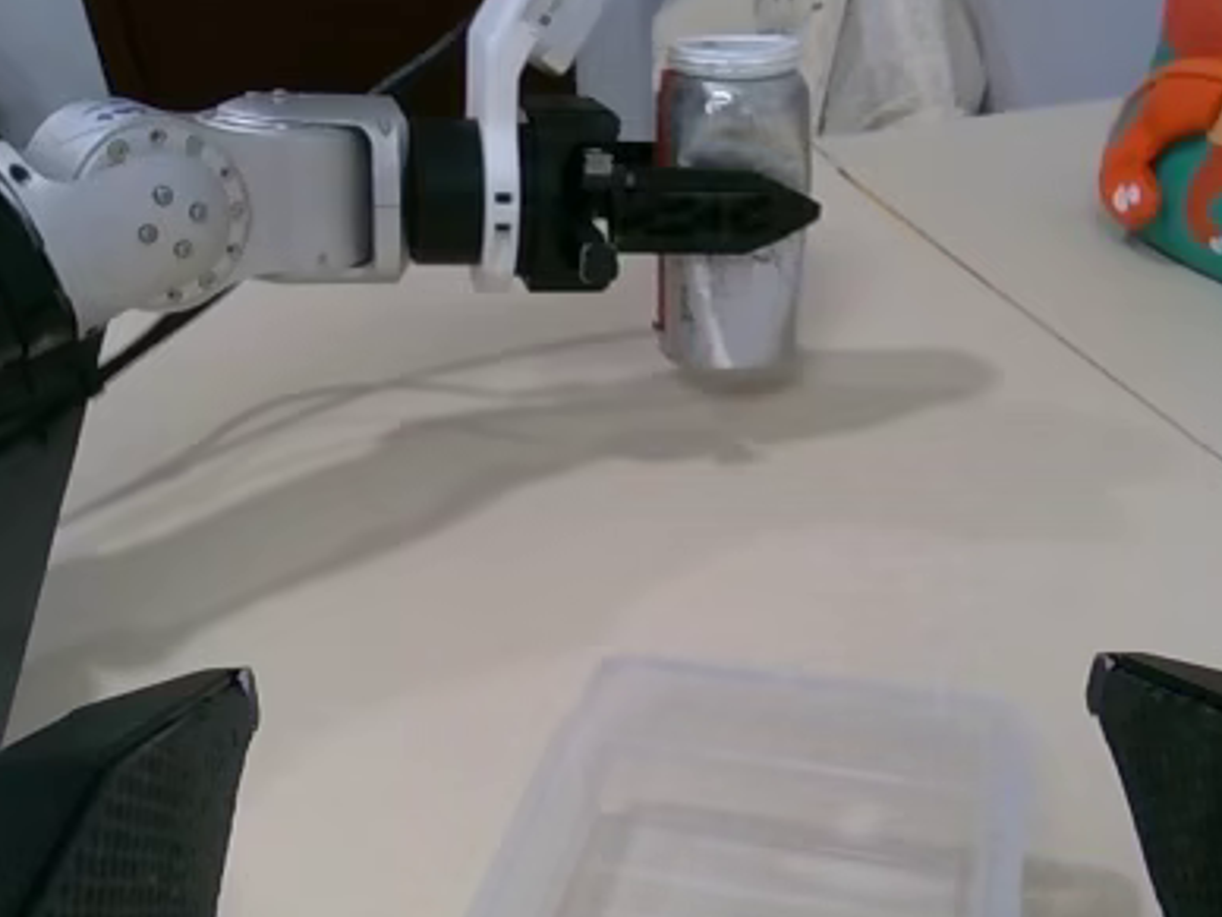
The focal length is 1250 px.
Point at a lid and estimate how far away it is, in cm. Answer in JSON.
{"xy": [732, 58], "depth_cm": 40.8}
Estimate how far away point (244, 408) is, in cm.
51.5
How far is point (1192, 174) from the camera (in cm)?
55.2
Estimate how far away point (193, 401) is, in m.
0.523
